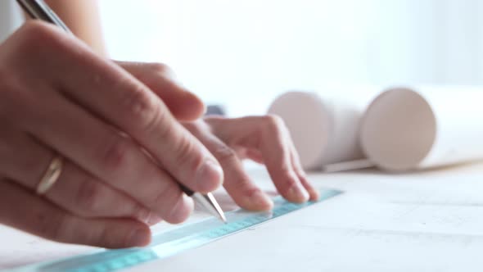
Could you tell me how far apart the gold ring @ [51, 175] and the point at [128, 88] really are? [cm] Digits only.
5.1
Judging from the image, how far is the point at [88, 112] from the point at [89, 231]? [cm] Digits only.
6.1
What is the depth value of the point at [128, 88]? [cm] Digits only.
34.4
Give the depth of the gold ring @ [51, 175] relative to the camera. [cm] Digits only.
34.8
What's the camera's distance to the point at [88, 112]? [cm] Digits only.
34.6
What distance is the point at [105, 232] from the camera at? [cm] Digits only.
37.9
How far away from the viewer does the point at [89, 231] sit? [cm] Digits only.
37.3
